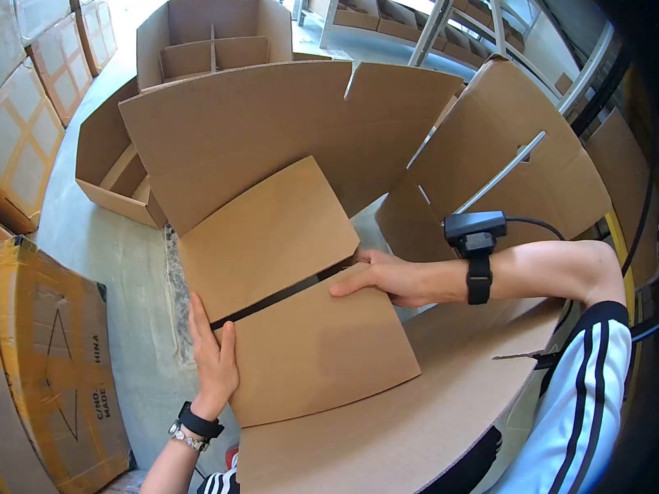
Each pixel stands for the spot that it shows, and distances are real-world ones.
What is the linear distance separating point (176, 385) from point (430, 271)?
0.550 m

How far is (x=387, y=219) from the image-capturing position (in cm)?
69.3

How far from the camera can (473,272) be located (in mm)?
221

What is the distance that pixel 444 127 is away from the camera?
42.1 centimetres

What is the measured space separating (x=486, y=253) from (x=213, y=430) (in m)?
0.374

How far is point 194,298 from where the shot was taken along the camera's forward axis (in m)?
0.313

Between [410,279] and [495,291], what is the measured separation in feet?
0.303

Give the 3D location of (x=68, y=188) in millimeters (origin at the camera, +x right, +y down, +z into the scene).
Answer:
(-892, -203, 500)

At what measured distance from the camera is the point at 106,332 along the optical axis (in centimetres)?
40.2

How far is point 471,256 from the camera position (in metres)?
0.224

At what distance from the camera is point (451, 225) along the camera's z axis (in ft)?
0.789

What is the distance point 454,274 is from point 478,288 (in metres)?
0.032

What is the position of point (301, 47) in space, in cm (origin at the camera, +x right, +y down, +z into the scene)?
(-12.1, -123.0, 119.8)

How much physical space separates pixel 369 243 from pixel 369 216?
0.265ft

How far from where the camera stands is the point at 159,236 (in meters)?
0.551

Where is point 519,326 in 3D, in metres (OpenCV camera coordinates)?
(0.212, 0.085, 0.210)

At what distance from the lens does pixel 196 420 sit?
228mm
